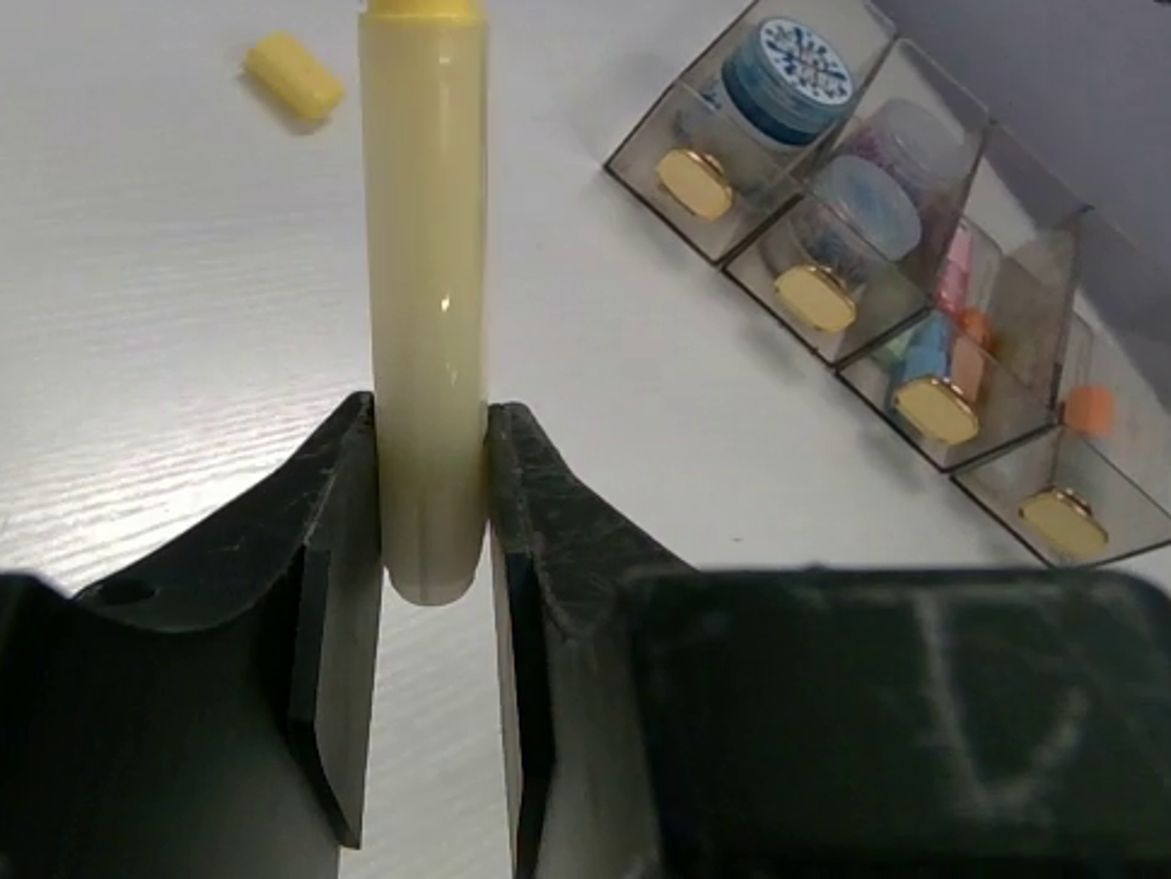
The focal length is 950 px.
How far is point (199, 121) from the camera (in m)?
0.379
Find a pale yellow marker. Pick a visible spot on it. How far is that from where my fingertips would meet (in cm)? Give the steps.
Where the fingertips would meet: at (438, 416), depth ≈ 14.9 cm
Pale yellow marker: at (423, 22), depth ≈ 10.0 cm
Ahead = object depth − fingertip depth = 10.0 − 14.9 = -4.9 cm
Right of the fingertips ≈ 0.0 cm
Down from the fingertips ≈ -4.7 cm
Distance = √(ahead² + right² + down²) = √((-4.9)² + 0.0² + (-4.7)²) = 6.8 cm
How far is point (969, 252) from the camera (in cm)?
58.1
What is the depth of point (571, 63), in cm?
51.4
